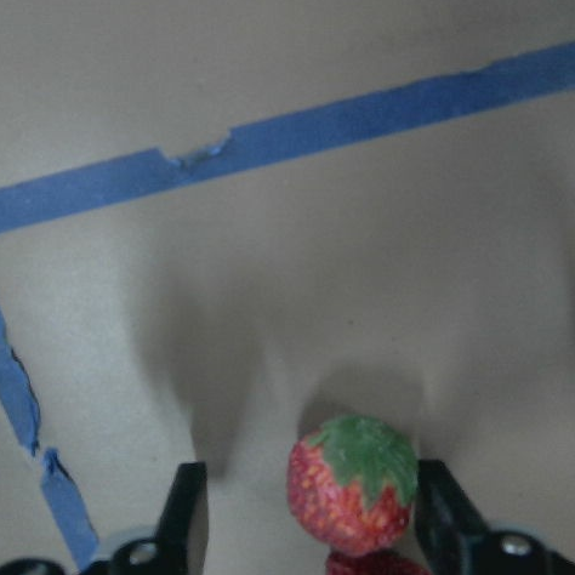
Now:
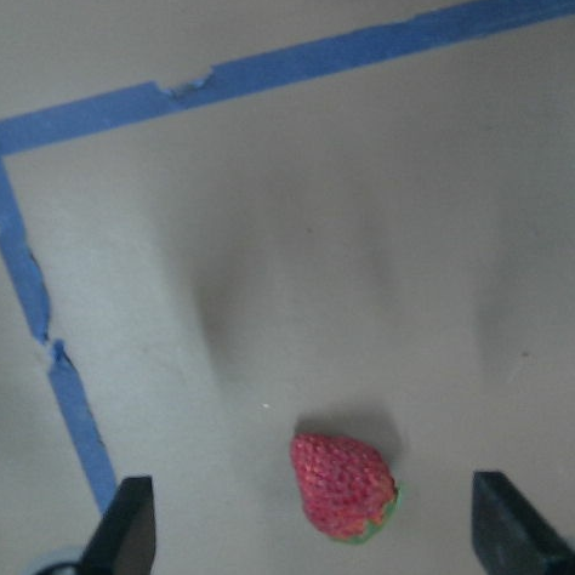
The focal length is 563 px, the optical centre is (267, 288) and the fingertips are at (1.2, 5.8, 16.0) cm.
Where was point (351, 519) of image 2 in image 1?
out of view
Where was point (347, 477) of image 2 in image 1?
out of view
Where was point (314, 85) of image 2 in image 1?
[359, 150]
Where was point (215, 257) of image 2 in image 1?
[235, 355]
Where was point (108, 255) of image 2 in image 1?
[108, 352]
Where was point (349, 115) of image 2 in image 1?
[403, 187]
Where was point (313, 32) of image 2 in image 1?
[360, 85]
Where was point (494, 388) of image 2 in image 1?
[564, 496]
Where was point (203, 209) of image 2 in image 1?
[220, 298]
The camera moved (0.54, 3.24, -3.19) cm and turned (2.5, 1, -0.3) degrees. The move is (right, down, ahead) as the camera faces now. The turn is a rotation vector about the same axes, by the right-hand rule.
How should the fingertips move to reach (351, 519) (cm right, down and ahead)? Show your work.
Match in image 1: out of view, so can't triangulate
Depth ≈ 17.6 cm
Right of the camera = (x - centre x) * depth / focal length = (351 - 267) * 17.6 / 563 = 2.6 cm
Down from the camera = (y - centre y) * depth / focal length = (519 - 288) * 17.6 / 563 = 7.2 cm
Offset = (right, down, depth) - fingertips = (2.6, 7.2, 17.6) - (1.2, 5.8, 16.0) = (1.4, 1.4, 1.6) cm
Between the fingers? maybe
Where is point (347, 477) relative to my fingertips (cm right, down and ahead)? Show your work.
Match in image 1: out of view, so can't triangulate
Depth ≈ 17.8 cm
Right of the camera = (x - centre x) * depth / focal length = (347 - 267) * 17.8 / 563 = 2.5 cm
Down from the camera = (y - centre y) * depth / focal length = (477 - 288) * 17.8 / 563 = 6.0 cm
Offset = (right, down, depth) - fingertips = (2.5, 6.0, 17.8) - (1.2, 5.8, 16.0) = (1.3, 0.2, 1.8) cm
Between the fingers? no
